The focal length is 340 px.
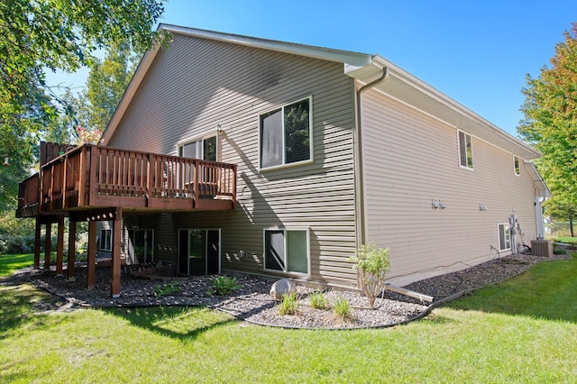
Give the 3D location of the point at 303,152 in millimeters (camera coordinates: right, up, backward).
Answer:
(331, 873, -7504)

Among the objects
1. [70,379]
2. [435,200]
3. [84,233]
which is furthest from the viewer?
[84,233]

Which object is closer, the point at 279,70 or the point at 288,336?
the point at 288,336

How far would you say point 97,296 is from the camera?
693 cm

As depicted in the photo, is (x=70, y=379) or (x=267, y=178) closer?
(x=70, y=379)

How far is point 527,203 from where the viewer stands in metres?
16.3

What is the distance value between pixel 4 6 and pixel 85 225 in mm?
23293

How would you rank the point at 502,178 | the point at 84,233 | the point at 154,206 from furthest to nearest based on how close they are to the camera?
1. the point at 84,233
2. the point at 502,178
3. the point at 154,206

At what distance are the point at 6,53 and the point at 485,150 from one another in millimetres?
14006

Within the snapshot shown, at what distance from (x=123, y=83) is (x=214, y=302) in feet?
87.5

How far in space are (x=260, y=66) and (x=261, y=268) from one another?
516cm

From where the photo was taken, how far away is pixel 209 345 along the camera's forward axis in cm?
405

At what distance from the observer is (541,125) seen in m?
19.1

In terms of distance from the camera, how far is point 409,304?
5758 mm

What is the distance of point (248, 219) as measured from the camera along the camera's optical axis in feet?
28.5

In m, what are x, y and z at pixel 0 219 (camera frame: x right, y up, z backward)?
(-23.25, -2.22, -27.22)

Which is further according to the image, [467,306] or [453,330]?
[467,306]

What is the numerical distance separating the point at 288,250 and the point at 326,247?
3.80ft

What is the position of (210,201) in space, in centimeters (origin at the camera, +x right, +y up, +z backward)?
(-193, -23, -833)

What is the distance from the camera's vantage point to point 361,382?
10.1ft

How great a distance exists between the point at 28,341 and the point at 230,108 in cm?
695

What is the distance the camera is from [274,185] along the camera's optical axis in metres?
8.05

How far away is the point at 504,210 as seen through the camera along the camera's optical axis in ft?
43.8
